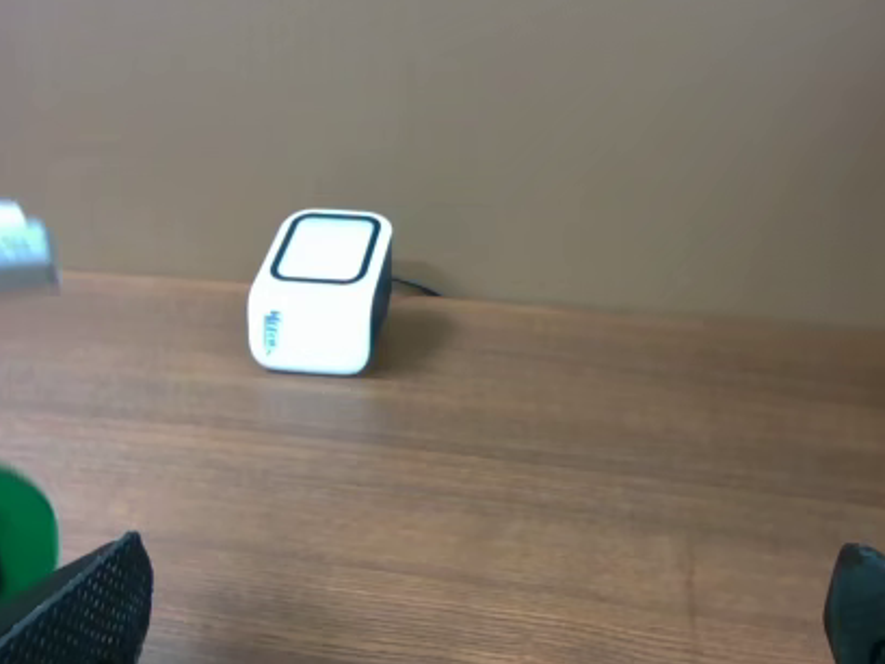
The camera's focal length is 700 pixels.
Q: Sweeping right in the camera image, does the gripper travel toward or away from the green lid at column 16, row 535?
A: Away from.
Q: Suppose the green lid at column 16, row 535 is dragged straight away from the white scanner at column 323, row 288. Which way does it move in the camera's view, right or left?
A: Left.
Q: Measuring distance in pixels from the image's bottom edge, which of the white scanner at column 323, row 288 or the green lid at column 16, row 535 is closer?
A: The green lid.
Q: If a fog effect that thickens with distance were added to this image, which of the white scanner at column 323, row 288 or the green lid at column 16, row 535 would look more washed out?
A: The white scanner.
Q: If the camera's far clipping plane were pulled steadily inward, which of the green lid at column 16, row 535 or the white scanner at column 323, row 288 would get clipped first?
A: The white scanner.
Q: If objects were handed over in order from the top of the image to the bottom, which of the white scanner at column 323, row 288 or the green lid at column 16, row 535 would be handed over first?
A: The white scanner.
